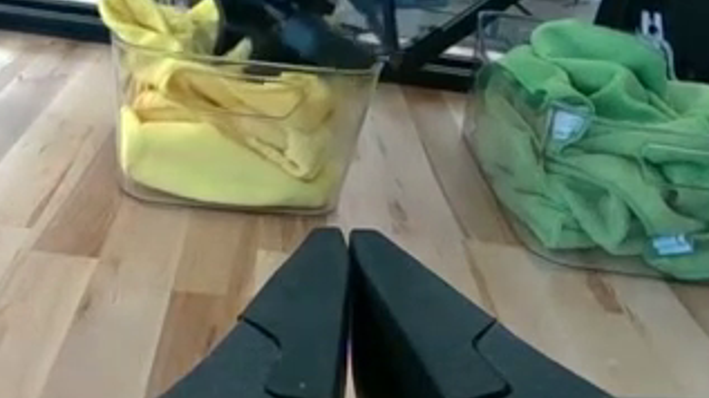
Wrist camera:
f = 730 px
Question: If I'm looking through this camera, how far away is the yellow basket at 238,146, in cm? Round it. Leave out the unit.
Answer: 44

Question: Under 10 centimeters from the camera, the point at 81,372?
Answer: nope

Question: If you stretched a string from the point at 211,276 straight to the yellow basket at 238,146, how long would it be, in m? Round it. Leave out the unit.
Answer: 0.08

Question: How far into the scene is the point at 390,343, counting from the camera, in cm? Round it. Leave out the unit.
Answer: 8

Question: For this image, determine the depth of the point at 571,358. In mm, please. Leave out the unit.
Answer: 403

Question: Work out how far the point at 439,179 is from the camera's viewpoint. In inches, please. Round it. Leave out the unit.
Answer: 22

